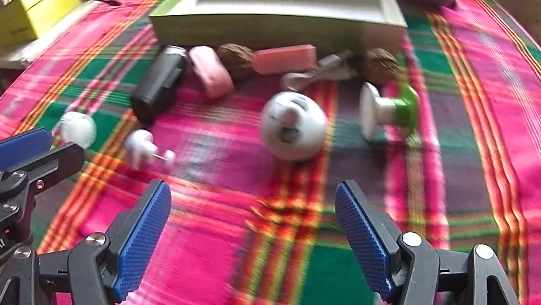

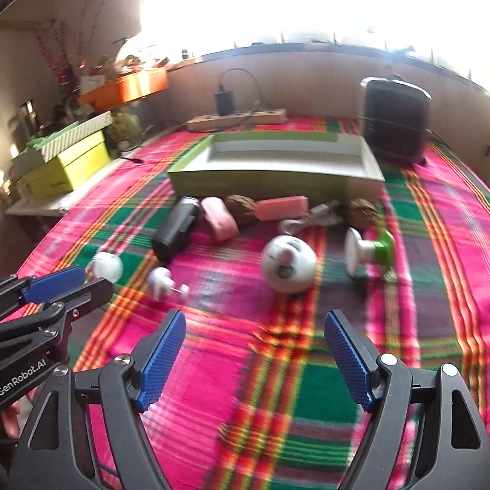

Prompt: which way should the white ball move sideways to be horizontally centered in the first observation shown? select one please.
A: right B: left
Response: A

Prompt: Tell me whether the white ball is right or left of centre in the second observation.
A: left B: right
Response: A

